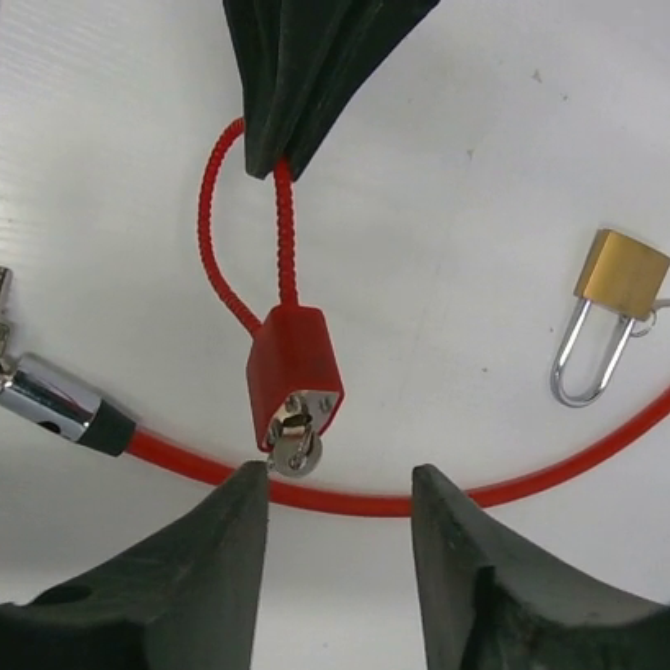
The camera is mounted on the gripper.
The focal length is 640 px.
Looking at this frame, how far are the fingertips from the brass padlock seen at 615,295? Tell me briefly.
Around 12.9 inches to the brass padlock seen at 615,295.
